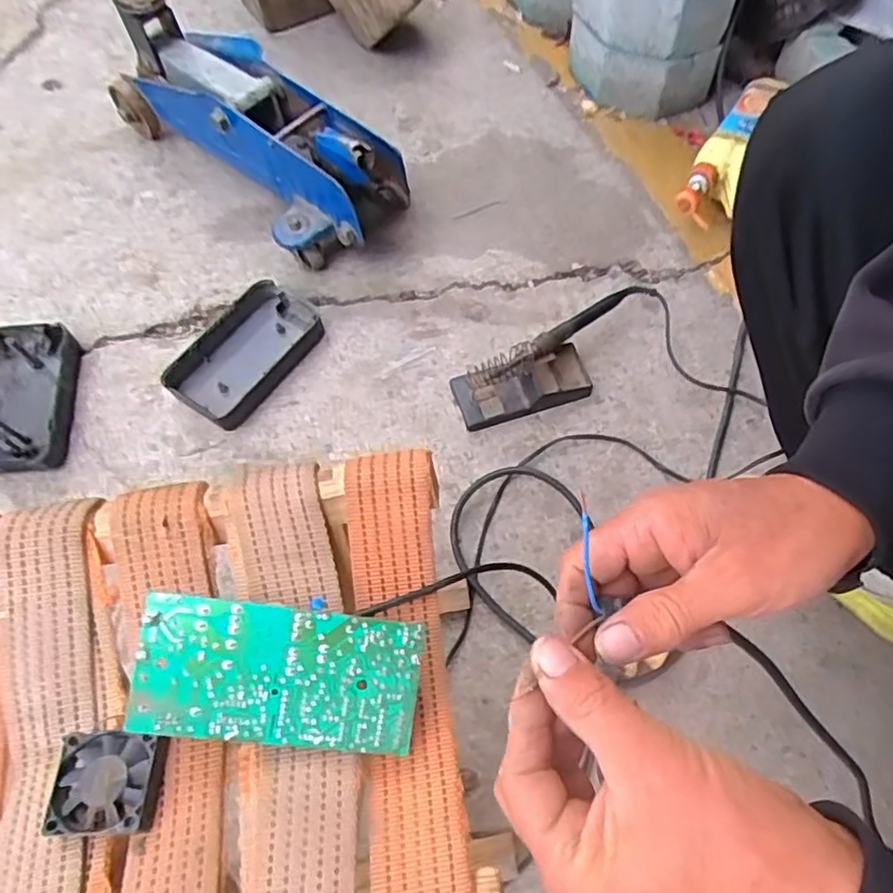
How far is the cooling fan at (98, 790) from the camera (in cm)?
33.4
